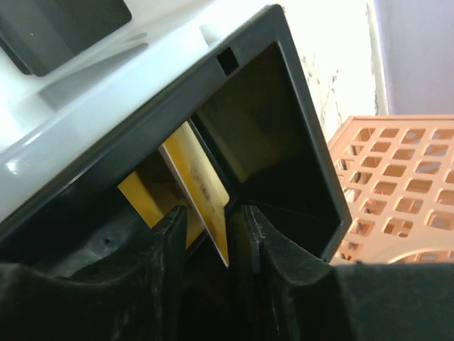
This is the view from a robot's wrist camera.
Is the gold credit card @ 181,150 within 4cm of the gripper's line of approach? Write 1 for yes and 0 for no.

1

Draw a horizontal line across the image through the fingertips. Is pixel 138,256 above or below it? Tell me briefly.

Pixel 138,256 appears below the fingertips in the image.

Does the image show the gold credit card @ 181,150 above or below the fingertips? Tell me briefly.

In the image, the gold credit card @ 181,150 is above the fingertips.

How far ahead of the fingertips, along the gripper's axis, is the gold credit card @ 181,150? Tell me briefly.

3.9cm more.

